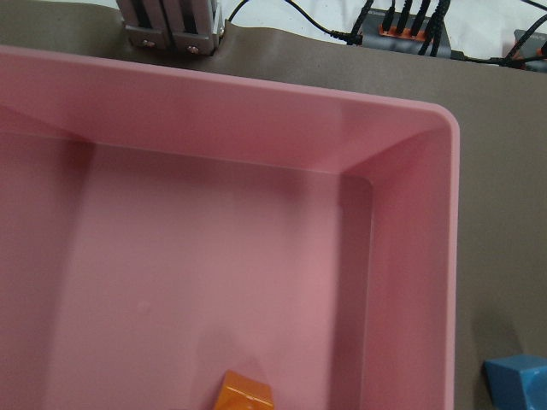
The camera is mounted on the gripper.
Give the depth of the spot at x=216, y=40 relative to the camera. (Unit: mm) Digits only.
294
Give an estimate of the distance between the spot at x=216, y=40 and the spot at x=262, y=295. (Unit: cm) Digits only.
18.9
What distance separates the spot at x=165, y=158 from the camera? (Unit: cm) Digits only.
29.0
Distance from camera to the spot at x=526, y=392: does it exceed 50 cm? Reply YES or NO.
NO
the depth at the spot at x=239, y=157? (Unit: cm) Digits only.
28.7
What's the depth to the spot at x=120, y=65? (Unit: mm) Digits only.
194
